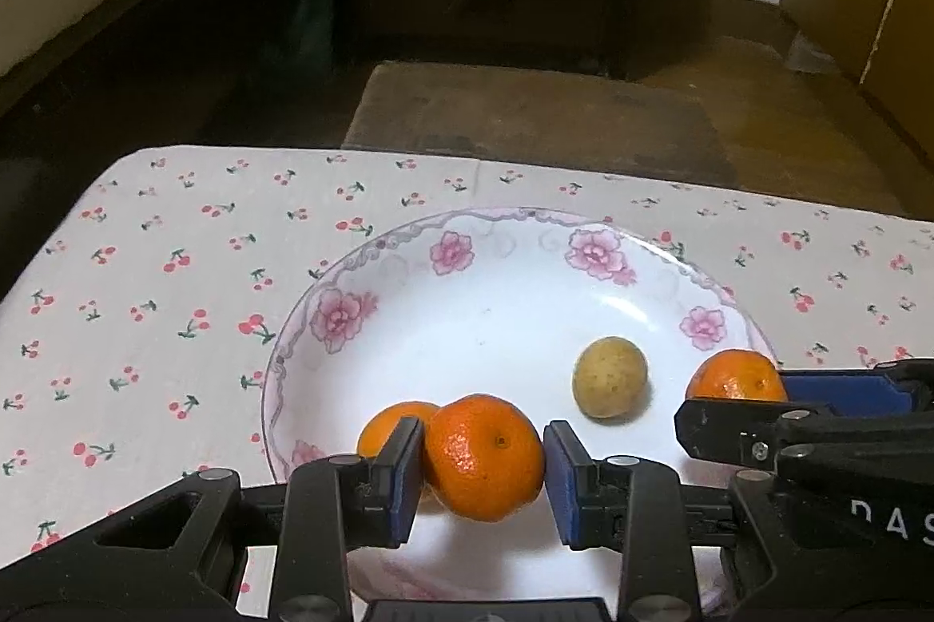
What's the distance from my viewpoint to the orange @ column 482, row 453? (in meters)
It's roughly 0.139 m from the lens.

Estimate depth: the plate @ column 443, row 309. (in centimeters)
Close to 24.8 cm.

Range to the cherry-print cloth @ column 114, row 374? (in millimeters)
Looks like 220 mm.

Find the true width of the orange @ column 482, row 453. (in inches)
That'd be about 1.2 in.

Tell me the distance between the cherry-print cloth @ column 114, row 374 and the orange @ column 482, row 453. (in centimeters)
Roughly 17.9 cm.

